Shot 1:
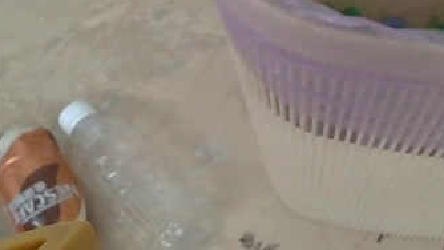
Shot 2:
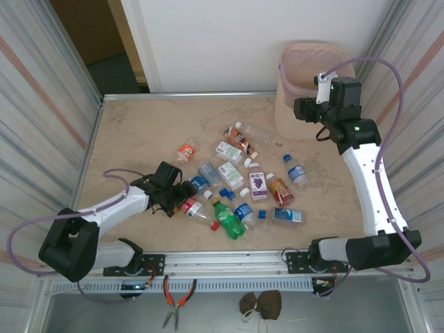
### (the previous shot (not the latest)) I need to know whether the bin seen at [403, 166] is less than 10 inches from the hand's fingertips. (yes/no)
Yes.

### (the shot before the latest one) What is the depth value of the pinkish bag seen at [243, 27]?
8.1 inches.

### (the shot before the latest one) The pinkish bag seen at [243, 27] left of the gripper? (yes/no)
Yes.

